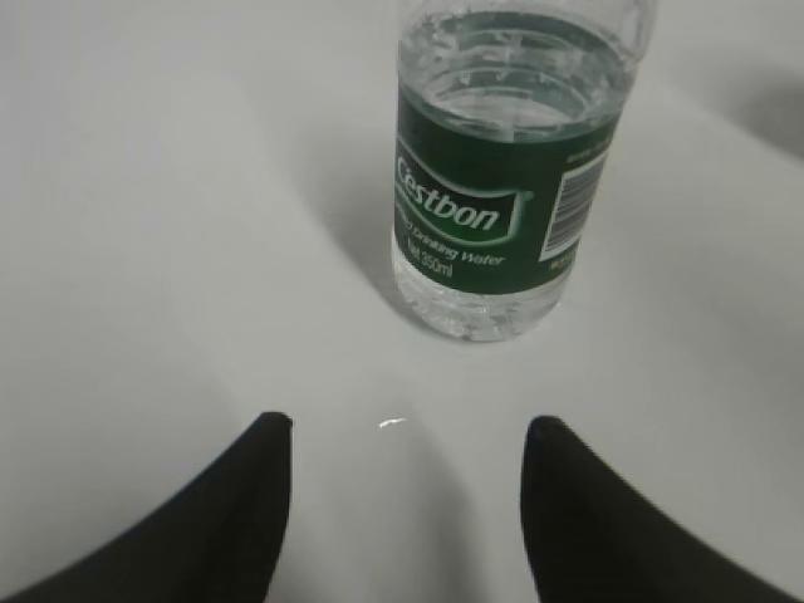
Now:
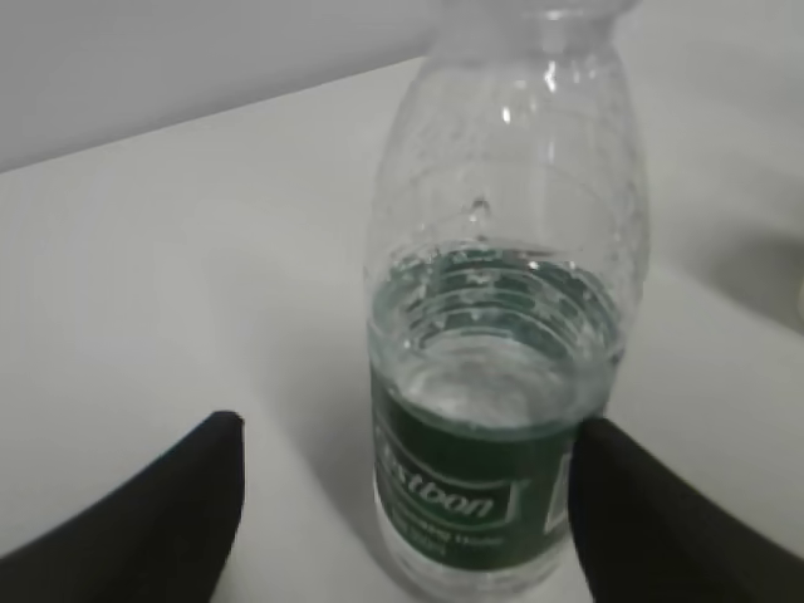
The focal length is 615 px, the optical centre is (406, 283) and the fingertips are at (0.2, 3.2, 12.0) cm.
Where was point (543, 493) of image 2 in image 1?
[543, 211]
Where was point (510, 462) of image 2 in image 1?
[517, 170]
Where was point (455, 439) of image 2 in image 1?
[471, 140]
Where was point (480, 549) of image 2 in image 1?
[483, 268]
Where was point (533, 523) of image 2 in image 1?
[532, 243]
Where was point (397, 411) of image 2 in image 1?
[420, 122]
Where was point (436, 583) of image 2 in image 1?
[440, 313]
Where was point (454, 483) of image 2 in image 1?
[465, 192]
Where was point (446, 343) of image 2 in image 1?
[470, 99]
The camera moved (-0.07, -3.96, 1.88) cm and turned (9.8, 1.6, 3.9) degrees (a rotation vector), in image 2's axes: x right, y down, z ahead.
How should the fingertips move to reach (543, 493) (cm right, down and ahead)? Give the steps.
Same point in image 1: (543, 211)
Lens distortion: small
Without the rotation = (543, 211) rotated by (-9.8, -1.6, -3.9) degrees = (523, 308)
Shift in y = 308 - 493 = -185 px
Pixels from centre = 308 - 283 = 25 px
Depth = (focal length × move down - pixels from centre × move ahead) / shift = (615 × (-3.96) - 25 × 1.88) / (-185) = (-2435.4 - 47) / (-185) = -2482.4 / (-185) = 13.4 cm
Right of the camera = (x - centre x) × depth / focal length = (543 - 406) × 13.4 / 615 = 3.0 cm
Down from the camera = (y - centre y) × depth / focal length = (493 - 283) × 13.4 / 615 = 4.6 cm
Offset = (right, down, depth) - fingertips = (3.0, 4.6, 13.4) - (0.2, 3.2, 12.0) = (2.8, 1.4, 1.4) cm
Between the fingers? maybe
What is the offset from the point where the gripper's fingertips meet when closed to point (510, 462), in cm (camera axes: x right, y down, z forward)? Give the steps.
Same point in image 1: (517, 170)
Lens distortion: small
Without the rotation = (517, 170) rotated by (-9.8, -1.6, -3.9) degrees = (493, 270)
Shift in y = 270 - 462 = -192 px
Pixels from centre = 270 - 283 = -13 px
Depth = (focal length × move down - pixels from centre × move ahead) / shift = (615 × (-3.96) - (-13) × 1.88) / (-192) = (-2435.4 - (-24.44)) / (-192) = -2410.96 / (-192) = 12.6 cm
Right of the camera = (x - centre x) × depth / focal length = (510 - 406) × 12.6 / 615 = 2.1 cm
Down from the camera = (y - centre y) × depth / focal length = (462 - 283) × 12.6 / 615 = 3.7 cm
Offset = (right, down, depth) - fingertips = (2.1, 3.7, 12.6) - (0.2, 3.2, 12.0) = (1.9, 0.5, 0.6) cm
Between the fingers? yes
